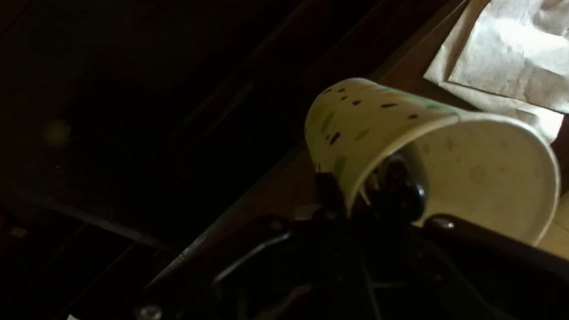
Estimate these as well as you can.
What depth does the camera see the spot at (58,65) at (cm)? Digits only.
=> 45.2
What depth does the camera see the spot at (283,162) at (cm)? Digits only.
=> 30.6
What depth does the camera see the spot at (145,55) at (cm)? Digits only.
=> 47.6
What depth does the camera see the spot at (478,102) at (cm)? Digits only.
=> 33.8
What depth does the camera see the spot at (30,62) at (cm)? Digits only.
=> 44.2
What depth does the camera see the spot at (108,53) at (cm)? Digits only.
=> 46.3
